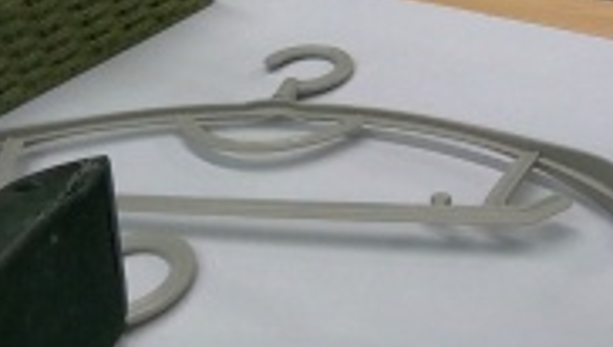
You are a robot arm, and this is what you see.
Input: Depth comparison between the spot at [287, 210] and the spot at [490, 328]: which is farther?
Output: Farther: the spot at [287, 210]
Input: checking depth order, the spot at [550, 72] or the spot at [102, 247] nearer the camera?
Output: It looks like the spot at [102, 247] is nearer.
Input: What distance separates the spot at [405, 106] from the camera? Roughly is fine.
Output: Maybe 44 centimetres.
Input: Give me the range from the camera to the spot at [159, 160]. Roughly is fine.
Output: I'd estimate 44 centimetres.
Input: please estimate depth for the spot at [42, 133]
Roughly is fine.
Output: Depth: 47 centimetres.
